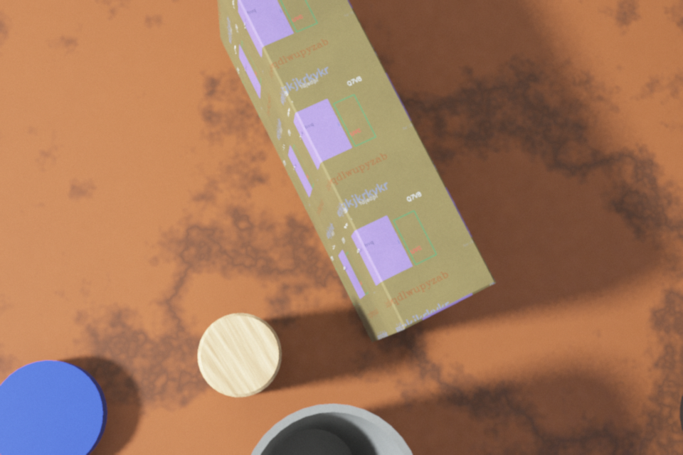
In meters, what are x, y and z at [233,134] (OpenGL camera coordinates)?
(-0.054, 0.046, -0.444)

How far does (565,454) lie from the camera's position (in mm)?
432

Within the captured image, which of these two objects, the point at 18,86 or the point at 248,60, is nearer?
the point at 248,60

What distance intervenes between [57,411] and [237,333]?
0.097 meters

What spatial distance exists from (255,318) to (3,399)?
0.124 meters

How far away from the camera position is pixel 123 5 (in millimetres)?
450

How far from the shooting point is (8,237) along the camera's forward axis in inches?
16.67

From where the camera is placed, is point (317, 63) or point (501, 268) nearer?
point (317, 63)

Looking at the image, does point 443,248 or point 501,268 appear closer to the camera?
point 443,248

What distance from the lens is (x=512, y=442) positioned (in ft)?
1.412

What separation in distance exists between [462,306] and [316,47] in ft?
0.508

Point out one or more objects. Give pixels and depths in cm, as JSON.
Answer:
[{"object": "box", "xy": [353, 159], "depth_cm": 35.1}]

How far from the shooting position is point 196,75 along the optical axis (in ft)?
1.467

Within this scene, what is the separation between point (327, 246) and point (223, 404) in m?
0.089

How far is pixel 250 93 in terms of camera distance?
0.438 meters

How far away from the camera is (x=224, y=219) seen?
43.6 centimetres

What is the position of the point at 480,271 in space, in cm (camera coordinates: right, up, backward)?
(5.4, -1.7, -34.8)

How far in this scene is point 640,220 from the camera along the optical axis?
1.501 feet
